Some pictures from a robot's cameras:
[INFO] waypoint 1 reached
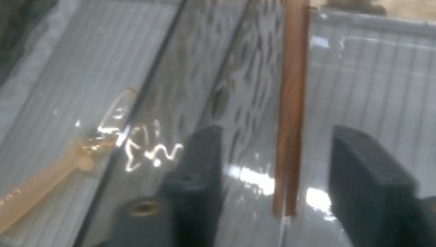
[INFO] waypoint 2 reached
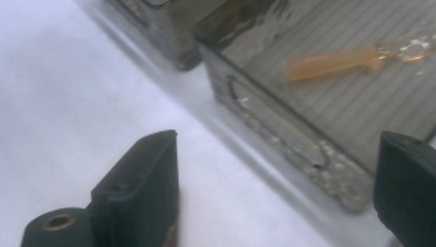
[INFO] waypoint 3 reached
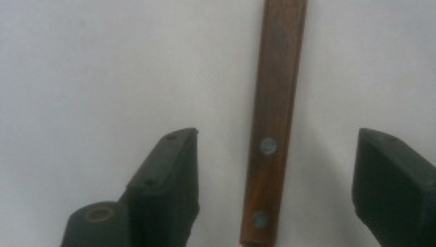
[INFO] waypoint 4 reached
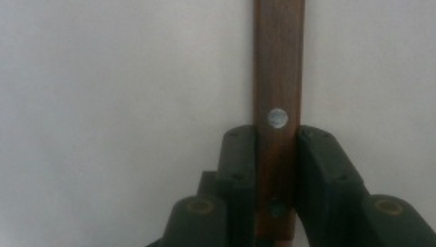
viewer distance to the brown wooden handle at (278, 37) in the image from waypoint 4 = 83 mm
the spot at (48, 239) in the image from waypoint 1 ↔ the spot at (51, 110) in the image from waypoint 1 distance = 93 mm
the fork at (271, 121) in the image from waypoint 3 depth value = 124 mm
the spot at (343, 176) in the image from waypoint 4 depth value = 68 mm
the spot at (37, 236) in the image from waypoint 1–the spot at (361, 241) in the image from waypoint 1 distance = 205 mm
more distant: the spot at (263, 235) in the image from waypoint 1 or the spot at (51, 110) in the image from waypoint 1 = the spot at (51, 110) in the image from waypoint 1
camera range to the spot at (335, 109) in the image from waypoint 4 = 108 mm
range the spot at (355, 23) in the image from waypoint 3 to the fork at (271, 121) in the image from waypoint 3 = 53 mm
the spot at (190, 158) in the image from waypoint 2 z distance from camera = 261 mm
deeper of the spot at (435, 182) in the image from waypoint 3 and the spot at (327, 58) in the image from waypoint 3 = the spot at (327, 58) in the image from waypoint 3
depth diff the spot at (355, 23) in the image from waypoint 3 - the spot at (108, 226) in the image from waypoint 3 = 67 mm
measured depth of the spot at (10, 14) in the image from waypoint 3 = 158 mm
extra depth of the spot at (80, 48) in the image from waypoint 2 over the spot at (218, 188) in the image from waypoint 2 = 89 mm
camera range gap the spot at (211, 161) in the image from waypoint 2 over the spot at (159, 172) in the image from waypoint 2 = 176 mm
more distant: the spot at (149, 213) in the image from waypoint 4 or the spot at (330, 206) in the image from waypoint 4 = the spot at (149, 213) in the image from waypoint 4
